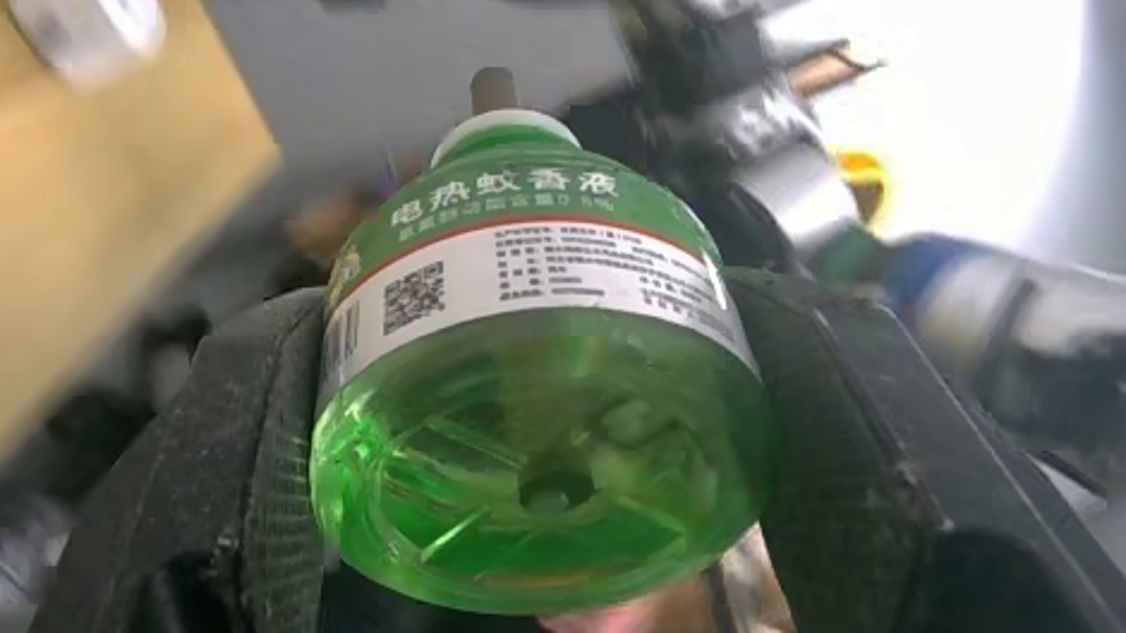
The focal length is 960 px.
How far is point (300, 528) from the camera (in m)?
0.083
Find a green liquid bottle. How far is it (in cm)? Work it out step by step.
Position in the image: (533, 406)
Edge pixels: (323, 343), (759, 385)
Span in the image = sqrt((759 - 323)**2 + (385 - 343)**2) = 438 px
Real span ~ 3.8 cm
Distance from the camera = focal length * real span / span in the image = 960 * 3.8 / 438 = 8.3 cm
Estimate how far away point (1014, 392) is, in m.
0.327
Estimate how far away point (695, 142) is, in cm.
40.9
